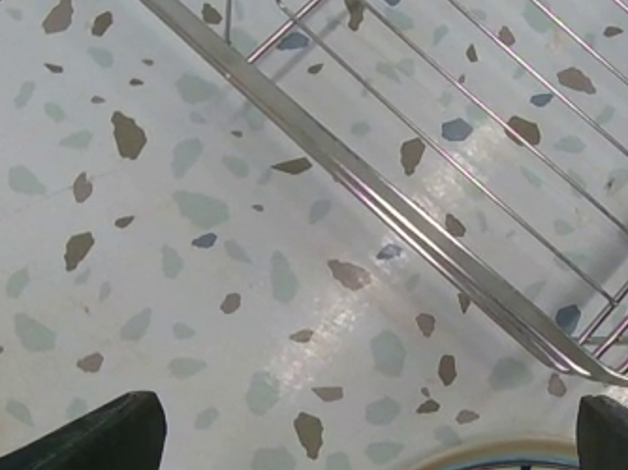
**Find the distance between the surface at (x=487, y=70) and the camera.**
about 36.7cm

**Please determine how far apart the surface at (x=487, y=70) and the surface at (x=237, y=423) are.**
about 21.0cm

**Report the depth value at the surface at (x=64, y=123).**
about 36.5cm

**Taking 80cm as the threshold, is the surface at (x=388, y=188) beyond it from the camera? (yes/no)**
no

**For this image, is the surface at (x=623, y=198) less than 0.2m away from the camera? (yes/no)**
no

